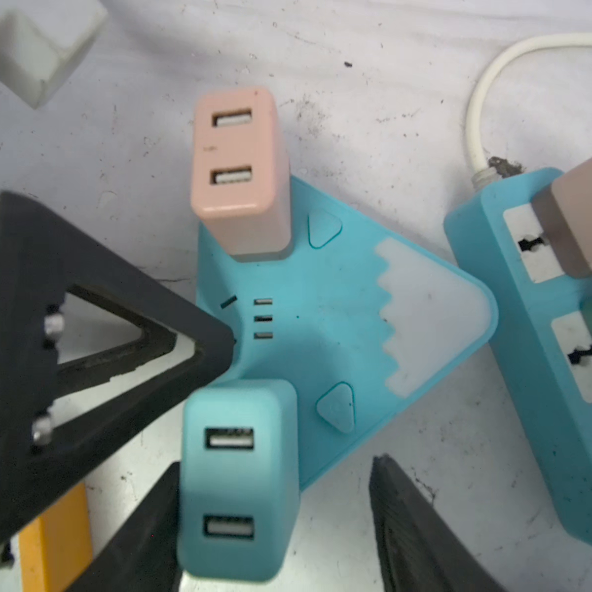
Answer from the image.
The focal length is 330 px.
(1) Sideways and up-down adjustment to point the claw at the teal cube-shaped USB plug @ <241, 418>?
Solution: left: 8 millimetres and up: 26 millimetres
